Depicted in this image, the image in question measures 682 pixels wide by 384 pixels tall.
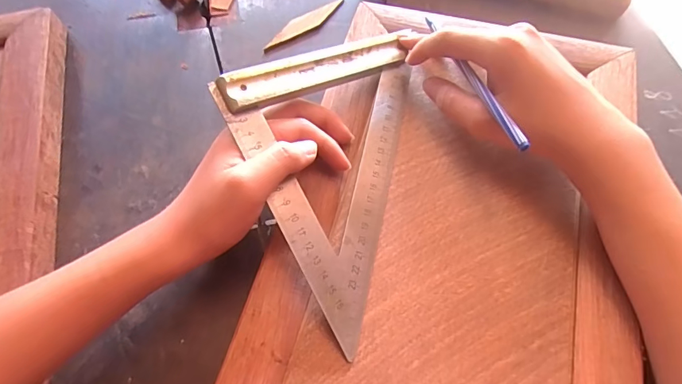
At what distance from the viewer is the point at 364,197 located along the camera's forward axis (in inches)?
11.59

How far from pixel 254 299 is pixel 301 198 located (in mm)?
71

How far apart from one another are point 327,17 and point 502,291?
30.7 centimetres

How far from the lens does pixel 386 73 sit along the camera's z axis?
1.115 ft

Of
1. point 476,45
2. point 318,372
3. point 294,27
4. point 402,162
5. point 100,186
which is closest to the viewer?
point 318,372

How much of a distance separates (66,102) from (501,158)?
38.2cm

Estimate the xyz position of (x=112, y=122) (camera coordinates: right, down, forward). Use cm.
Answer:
(-19.9, -6.1, 37.1)

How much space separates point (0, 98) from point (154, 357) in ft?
0.838

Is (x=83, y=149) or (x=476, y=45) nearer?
(x=476, y=45)

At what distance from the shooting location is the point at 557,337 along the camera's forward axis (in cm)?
25.8

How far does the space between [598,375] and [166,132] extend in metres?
0.359

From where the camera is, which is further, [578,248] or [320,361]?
[578,248]

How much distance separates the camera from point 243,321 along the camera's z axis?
267 millimetres

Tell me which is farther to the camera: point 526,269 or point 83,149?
point 83,149

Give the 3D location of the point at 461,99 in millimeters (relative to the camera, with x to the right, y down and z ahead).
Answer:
(84, -65, 298)

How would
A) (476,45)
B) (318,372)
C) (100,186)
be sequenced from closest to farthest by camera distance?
1. (318,372)
2. (476,45)
3. (100,186)

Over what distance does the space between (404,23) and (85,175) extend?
0.976 ft

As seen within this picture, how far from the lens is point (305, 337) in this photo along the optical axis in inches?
10.36

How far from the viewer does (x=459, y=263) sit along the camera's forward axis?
0.918 feet

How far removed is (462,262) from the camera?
28.0 centimetres

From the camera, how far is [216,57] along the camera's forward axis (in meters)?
0.407

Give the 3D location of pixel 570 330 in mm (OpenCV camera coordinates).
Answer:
(140, 85, 261)

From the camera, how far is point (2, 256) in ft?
0.953
